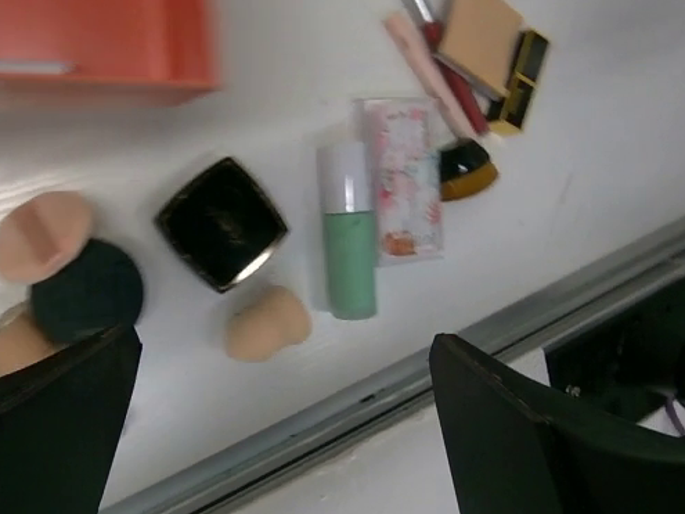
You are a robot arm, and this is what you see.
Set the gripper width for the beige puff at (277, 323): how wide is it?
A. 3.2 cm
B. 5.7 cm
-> A
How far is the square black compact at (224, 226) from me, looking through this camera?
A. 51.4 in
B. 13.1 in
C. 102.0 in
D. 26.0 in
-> B
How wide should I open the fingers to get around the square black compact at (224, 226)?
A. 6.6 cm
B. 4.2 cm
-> A
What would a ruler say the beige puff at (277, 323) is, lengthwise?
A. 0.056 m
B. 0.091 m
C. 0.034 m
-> A
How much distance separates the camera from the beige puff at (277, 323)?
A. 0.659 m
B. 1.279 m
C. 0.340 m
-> C
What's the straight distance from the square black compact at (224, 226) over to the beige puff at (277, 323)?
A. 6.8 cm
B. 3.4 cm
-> A
